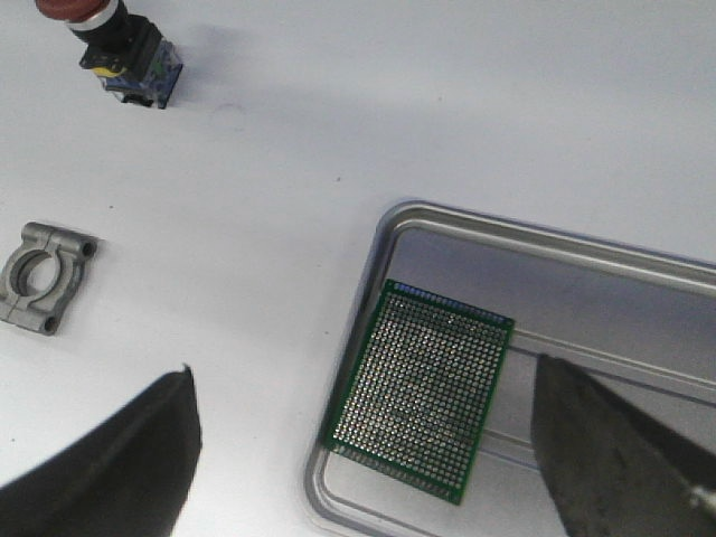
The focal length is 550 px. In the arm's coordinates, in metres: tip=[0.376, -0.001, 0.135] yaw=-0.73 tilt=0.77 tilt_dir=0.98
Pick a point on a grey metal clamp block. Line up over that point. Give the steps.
Grey metal clamp block: pixel (28, 308)
Going straight down, the gripper lands at: (408, 447)
Offset right in the picture ≈ -0.183 m
Offset up in the picture ≈ 0.068 m
Picture right, in the arm's axes = (cos(yaw), sin(yaw)) = (cos(-0.73), sin(-0.73)) = (0.745, -0.667)
Picture up, in the arm's axes = (-sin(yaw), cos(yaw)) = (0.667, 0.745)
Move = offset right · picture right + offset up · picture up = -0.183 · (0.745, -0.667) + 0.068 · (0.667, 0.745) = (-0.091, 0.173) m
Target = tip + move = (0.376, -0.001) + (-0.091, 0.173) = (0.285, 0.172) m
Length of the move = √((-0.091)² + 0.173²) = 0.195 m
Already lined up (within 0.02 m)? 0.195 ≥ 0.02, so no
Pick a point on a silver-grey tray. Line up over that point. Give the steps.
Silver-grey tray: pixel (620, 310)
Going straight down, the gripper lands at: (408, 447)
Offset right in the picture ≈ 0.094 m
Offset up in the picture ≈ 0.054 m
Picture right, in the arm's axes = (cos(yaw), sin(yaw)) = (cos(-0.73), sin(-0.73)) = (0.745, -0.667)
Picture up, in the arm's axes = (-sin(yaw), cos(yaw)) = (0.667, 0.745)
Move = offset right · picture right + offset up · picture up = 0.094 · (0.745, -0.667) + 0.054 · (0.667, 0.745) = (0.106, -0.022) m
Target = tip + move = (0.376, -0.001) + (0.106, -0.022) = (0.482, -0.023) m
Length of the move = √(0.106² + (-0.022)²) = 0.108 m
Already lined up (within 0.02 m)? 0.108 ≥ 0.02, so no
